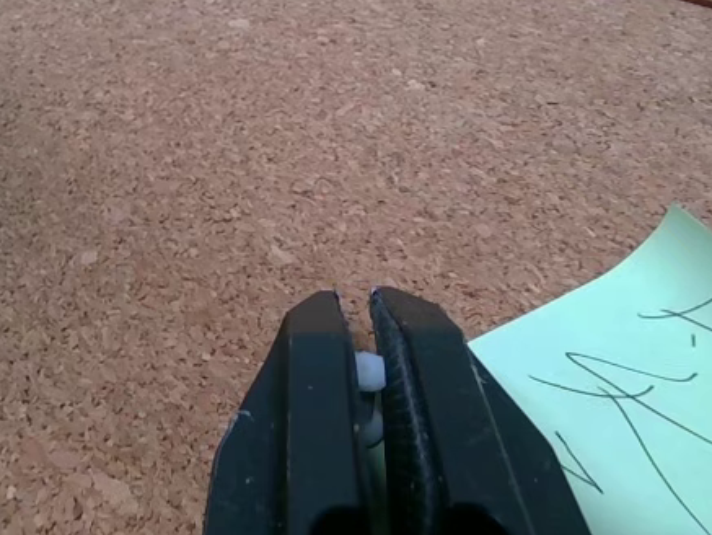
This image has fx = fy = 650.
Question: Distance from camera to the point at x=52, y=449: does it exceed 2 inches? Format: JSON
Answer: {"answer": true}

Question: distance from camera to the point at x=655, y=132 (inches)? Format: JSON
Answer: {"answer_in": 5.7}

Question: Quick check: how far is the point at x=561, y=26 from the point at x=541, y=240 (inches)? Format: JSON
Answer: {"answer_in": 3.2}

Question: what is distance of the point at x=403, y=304 to the camera
Report lengths in inches. Format: JSON
Answer: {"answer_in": 3.7}

Question: Depth reading at the point at x=31, y=206 (inches)? Format: JSON
Answer: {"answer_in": 4.8}

